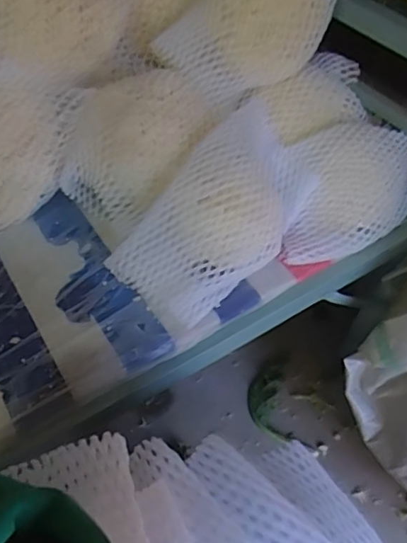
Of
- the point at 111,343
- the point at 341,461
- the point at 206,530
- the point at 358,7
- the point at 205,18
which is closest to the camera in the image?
the point at 206,530

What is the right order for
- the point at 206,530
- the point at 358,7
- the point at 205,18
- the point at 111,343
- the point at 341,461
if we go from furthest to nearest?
the point at 341,461, the point at 358,7, the point at 205,18, the point at 111,343, the point at 206,530

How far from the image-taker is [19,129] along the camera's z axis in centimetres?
61.5

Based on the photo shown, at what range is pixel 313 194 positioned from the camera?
2.190ft

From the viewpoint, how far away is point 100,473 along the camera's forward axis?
39.5 centimetres

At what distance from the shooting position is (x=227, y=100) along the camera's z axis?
672mm

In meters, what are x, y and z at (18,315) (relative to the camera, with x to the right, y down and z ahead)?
(-0.201, 0.048, 0.578)

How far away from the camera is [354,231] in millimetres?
664

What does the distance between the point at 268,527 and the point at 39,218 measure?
439mm

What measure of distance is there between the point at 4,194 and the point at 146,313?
21.9 cm

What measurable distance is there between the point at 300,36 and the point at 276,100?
0.269ft

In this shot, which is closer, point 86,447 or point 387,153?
point 86,447

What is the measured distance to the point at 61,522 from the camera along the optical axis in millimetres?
249

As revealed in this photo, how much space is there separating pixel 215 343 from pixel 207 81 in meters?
0.319

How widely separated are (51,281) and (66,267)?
0.083ft

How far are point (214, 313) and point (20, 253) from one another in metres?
0.243

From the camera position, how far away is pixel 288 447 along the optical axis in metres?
0.495

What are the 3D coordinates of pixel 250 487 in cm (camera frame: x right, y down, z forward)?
(3.6, 16.5, 41.8)

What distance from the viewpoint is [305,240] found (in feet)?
2.192

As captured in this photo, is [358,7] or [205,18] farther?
[358,7]

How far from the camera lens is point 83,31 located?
0.629 m

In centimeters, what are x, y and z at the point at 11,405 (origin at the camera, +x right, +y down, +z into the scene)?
(-18.4, 12.8, 51.2)

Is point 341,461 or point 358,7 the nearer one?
point 358,7
